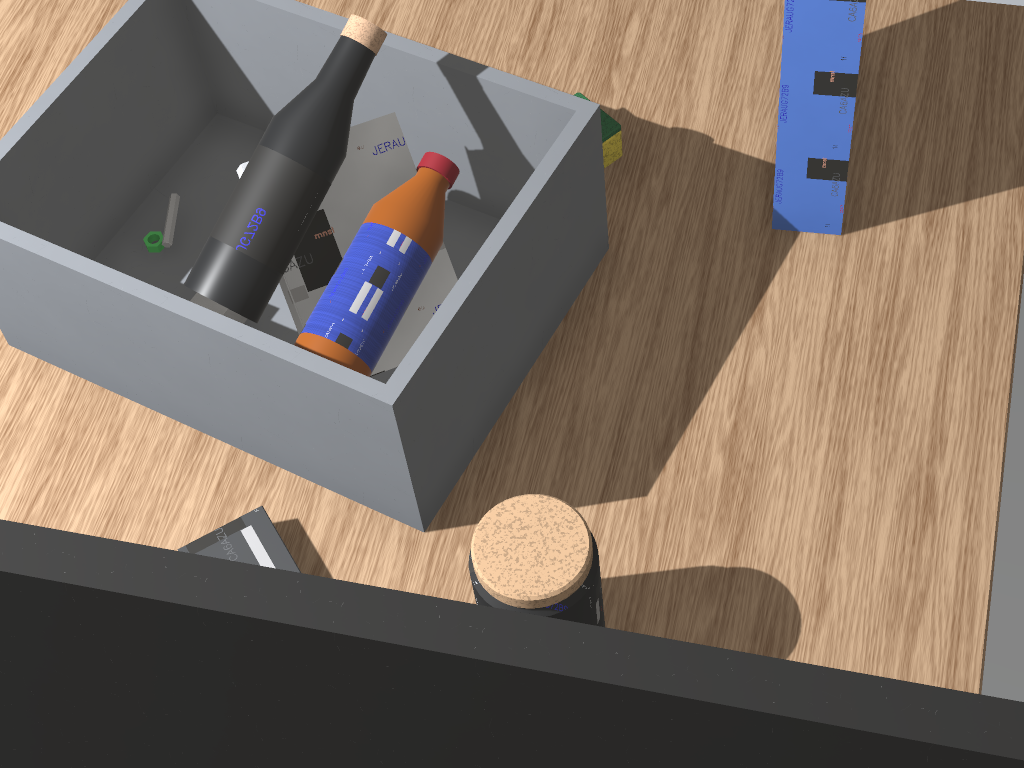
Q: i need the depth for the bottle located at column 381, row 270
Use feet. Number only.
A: 4.1
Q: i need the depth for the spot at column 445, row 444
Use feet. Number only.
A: 4.2
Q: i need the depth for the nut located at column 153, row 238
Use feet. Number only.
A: 4.9
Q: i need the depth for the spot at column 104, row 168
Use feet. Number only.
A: 4.7
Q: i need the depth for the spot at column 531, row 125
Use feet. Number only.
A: 4.4
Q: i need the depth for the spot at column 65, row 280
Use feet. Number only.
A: 4.2
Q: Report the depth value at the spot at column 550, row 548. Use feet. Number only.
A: 3.7
